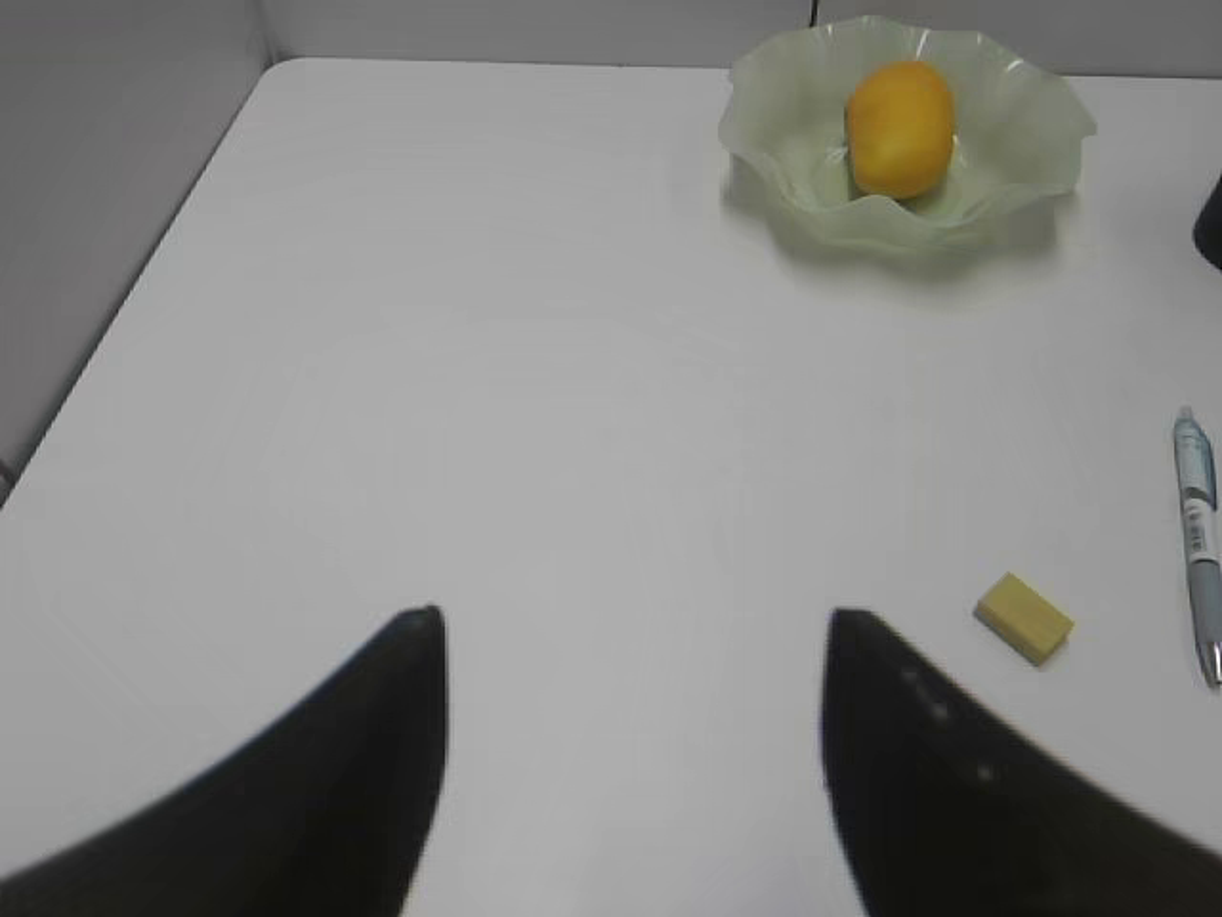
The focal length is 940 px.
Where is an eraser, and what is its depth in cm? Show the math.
Location: (1020, 616)
Edges: (1006, 639), (1041, 596)
Size in pixels = √((1041 - 1006)² + (639 - 596)²) = 55 px
Actual size ≈ 2.3 cm
Distance = focal length × actual size / size in pixels = 940 × 2.3 / 55 = 39.3 cm
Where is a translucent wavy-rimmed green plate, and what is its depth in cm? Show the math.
Location: (1024, 125)
Edges: (726, 109), (1079, 164)
Size in pixels = √((1079 - 726)² + (164 - 109)²) = 357 px
Actual size ≈ 19.7 cm
Distance = focal length × actual size / size in pixels = 940 × 19.7 / 357 = 51.9 cm
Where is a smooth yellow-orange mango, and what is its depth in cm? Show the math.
Location: (902, 109)
Edges: (848, 129), (953, 129)
Size in pixels = 953 - 848 = 105 px
Actual size ≈ 6.0 cm
Distance = focal length × actual size / size in pixels = 940 × 6.0 / 105 = 53.7 cm
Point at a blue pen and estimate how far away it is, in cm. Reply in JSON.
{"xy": [1194, 453], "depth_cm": 43.7}
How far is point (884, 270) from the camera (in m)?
0.537
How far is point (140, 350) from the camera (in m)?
0.501
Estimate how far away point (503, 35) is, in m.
0.679
